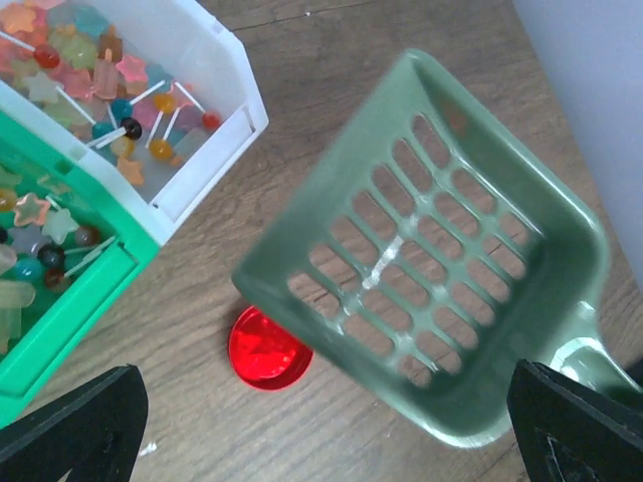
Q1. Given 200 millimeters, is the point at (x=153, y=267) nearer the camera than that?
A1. No

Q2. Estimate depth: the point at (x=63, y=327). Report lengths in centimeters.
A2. 21.1 centimeters

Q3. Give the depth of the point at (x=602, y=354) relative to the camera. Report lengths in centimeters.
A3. 12.7 centimeters

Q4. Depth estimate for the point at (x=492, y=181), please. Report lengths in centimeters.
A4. 13.5 centimeters

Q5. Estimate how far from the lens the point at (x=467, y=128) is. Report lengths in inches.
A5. 4.9 inches

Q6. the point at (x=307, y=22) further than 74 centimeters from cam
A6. No

